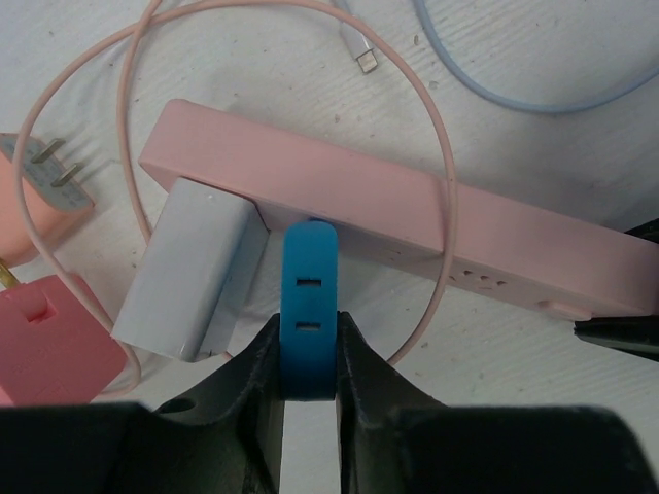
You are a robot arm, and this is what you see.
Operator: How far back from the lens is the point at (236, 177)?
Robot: Approximately 12.9 centimetres.
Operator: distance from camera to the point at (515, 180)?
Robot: Approximately 17.1 centimetres.
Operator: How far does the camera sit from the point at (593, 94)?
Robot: Approximately 16.1 centimetres.
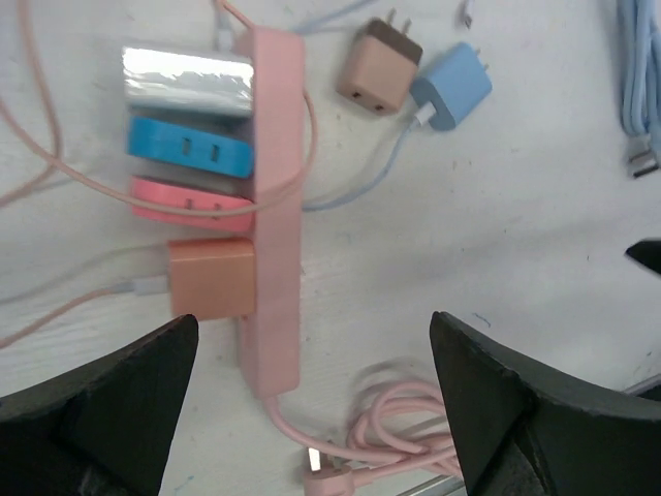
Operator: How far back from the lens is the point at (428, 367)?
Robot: Approximately 32.9 centimetres.
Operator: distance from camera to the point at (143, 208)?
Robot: Approximately 17.4 centimetres.
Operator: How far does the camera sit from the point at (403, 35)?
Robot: Approximately 24.9 centimetres.
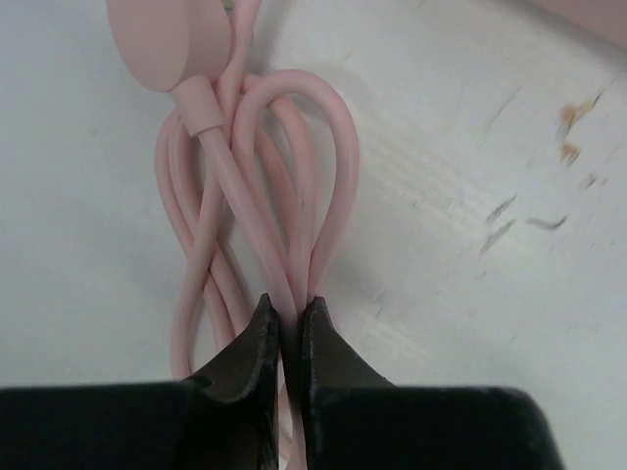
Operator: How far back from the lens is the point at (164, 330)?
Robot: Approximately 16.2 centimetres.
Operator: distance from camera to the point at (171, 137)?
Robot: Approximately 13.4 centimetres.
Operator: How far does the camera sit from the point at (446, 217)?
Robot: Approximately 15.0 centimetres.
